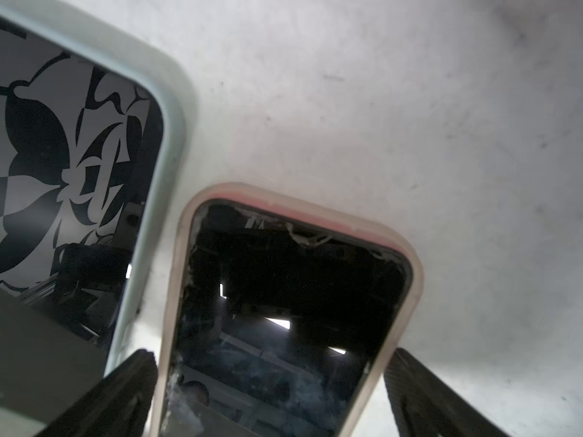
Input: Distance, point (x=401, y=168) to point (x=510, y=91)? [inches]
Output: 1.2 in
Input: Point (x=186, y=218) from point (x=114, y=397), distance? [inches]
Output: 2.0 in
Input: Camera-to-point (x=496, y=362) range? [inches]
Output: 3.6 in
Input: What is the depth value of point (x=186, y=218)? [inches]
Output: 3.1 in
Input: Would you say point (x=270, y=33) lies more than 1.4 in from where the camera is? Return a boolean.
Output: true
